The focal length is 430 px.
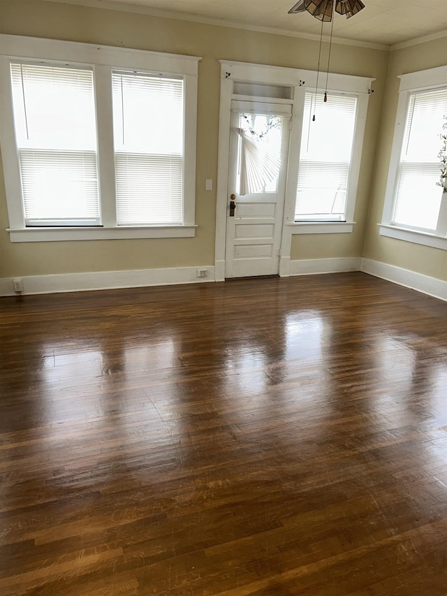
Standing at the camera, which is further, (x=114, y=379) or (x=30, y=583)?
(x=114, y=379)

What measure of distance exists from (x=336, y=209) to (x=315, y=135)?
1065 mm

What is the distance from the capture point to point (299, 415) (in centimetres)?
277

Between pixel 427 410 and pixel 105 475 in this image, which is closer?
pixel 105 475

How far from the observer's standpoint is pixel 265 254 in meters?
5.91

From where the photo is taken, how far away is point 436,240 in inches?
206

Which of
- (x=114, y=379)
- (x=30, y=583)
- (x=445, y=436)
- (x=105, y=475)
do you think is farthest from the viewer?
(x=114, y=379)

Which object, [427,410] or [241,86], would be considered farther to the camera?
[241,86]

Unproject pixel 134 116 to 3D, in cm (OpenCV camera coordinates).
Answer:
(-98, -201, 479)

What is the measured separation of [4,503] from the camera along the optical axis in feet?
6.50

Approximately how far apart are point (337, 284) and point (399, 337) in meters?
1.77

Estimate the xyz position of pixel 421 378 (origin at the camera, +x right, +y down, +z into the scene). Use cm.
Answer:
(150, 61, 329)

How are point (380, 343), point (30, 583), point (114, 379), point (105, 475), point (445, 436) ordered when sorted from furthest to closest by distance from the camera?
point (380, 343)
point (114, 379)
point (445, 436)
point (105, 475)
point (30, 583)

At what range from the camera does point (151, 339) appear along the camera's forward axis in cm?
381

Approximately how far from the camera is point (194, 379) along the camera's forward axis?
317 centimetres

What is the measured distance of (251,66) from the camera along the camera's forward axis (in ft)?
16.7

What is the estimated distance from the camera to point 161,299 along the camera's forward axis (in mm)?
4898

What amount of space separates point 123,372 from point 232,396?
0.85 m

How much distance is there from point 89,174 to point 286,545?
4205 mm

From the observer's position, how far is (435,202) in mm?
5230

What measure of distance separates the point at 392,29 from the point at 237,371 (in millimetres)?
4378

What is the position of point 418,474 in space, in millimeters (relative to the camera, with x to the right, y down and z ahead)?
(1015, 919, 2254)

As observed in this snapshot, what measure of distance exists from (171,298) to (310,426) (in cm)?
268
